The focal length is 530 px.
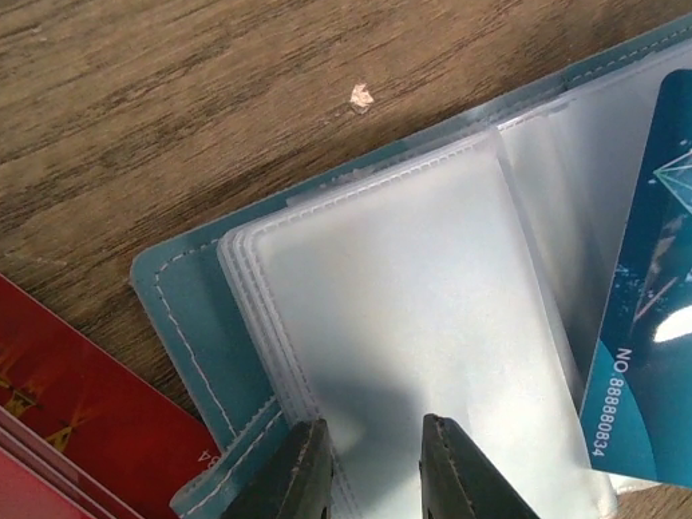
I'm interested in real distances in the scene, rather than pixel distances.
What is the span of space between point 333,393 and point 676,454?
75 mm

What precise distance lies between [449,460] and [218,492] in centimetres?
4.1

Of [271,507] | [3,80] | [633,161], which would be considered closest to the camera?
[271,507]

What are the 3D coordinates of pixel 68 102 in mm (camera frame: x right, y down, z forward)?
(-47, -27, 91)

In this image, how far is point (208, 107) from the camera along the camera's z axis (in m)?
0.10

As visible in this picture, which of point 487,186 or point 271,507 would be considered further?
point 487,186

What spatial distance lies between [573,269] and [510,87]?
0.04 meters

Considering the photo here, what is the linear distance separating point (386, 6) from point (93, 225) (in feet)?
0.24

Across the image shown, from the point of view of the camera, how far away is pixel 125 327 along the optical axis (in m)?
0.10

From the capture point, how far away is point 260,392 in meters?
0.10

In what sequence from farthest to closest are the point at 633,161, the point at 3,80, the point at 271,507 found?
the point at 633,161 > the point at 3,80 > the point at 271,507

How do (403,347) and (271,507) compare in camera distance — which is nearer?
(271,507)

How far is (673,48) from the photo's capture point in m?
0.12

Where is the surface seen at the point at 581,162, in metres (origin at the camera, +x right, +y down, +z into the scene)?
(0.050, -0.021, 0.109)

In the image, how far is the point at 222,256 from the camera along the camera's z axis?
3.49 inches

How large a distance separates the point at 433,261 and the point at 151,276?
1.99 inches

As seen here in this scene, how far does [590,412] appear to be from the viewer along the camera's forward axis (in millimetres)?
109

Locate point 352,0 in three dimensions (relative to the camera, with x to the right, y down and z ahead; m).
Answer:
(0.001, -0.053, 0.106)

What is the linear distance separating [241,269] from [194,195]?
0.067ft

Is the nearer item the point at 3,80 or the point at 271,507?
the point at 271,507

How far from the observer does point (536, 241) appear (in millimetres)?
105

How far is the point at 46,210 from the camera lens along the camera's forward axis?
9.1cm

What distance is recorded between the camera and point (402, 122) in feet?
0.36
